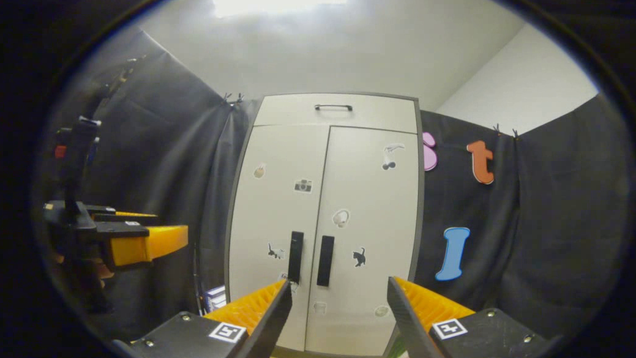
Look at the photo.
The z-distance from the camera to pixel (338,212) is 47.5 cm.
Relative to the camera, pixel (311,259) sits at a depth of 45.0 cm.
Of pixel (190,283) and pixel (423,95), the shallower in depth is pixel (190,283).
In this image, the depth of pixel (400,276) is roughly 40.6 cm.
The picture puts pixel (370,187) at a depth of 48.2 cm.
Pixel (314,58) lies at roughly 184.9 cm from the camera.
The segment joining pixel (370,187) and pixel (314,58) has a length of 211.0 cm.
